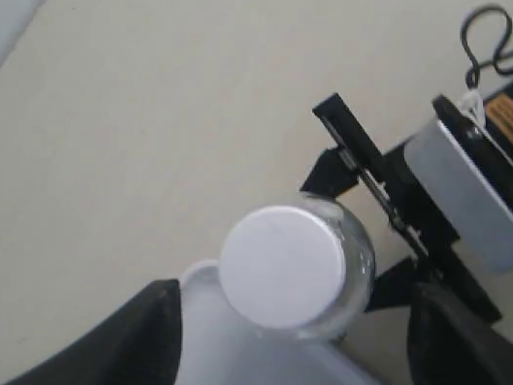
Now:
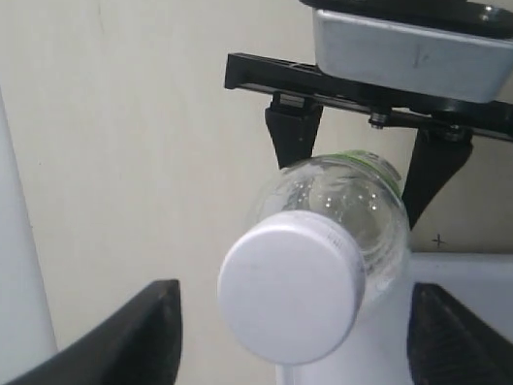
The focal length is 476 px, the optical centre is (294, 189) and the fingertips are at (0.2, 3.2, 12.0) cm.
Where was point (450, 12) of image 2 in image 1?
out of view
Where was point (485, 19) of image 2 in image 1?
out of view
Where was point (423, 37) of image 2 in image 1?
[488, 194]
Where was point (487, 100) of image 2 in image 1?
[482, 273]
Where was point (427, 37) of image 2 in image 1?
[490, 196]
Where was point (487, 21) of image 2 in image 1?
out of view
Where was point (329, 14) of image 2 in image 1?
[444, 129]
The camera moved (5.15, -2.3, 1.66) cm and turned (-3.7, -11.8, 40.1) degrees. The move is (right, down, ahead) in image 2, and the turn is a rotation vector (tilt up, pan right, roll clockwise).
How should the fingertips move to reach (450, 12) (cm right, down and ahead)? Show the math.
In image 1: out of view, so can't triangulate
Estimated depth ≈ 15.7 cm
Right of the camera = (x - centre x) × depth / focal length = (450 - 294) × 15.7 / 476 = 5.1 cm
Down from the camera = (y - centre y) × depth / focal length = (12 - 189) × 15.7 / 476 = -5.8 cm
Offset = (right, down, depth) - fingertips = (5.1, -5.8, 15.7) - (0.2, 3.2, 12.0) = (4.9, -9.0, 3.7) cm
Between the fingers? no
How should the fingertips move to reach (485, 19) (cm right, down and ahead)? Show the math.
In image 1: out of view, so can't triangulate
Estimated depth ≈ 15.5 cm
Right of the camera = (x - centre x) × depth / focal length = (485 - 294) × 15.5 / 476 = 6.2 cm
Down from the camera = (y - centre y) × depth / focal length = (19 - 189) × 15.5 / 476 = -5.5 cm
Offset = (right, down, depth) - fingertips = (6.2, -5.5, 15.5) - (0.2, 3.2, 12.0) = (6.0, -8.7, 3.5) cm
Between the fingers? no
